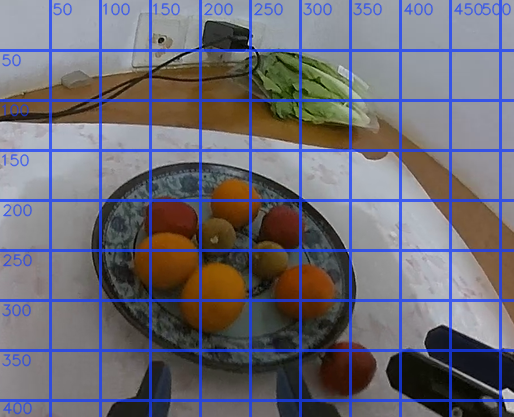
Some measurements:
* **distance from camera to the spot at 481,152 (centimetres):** 55.6
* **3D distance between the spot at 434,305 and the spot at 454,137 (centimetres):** 45.0
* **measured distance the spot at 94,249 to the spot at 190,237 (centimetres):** 6.0
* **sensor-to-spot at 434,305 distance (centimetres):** 27.2
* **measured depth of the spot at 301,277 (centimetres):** 19.8
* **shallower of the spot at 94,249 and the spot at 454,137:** spot at 94,249
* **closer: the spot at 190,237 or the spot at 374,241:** spot at 190,237
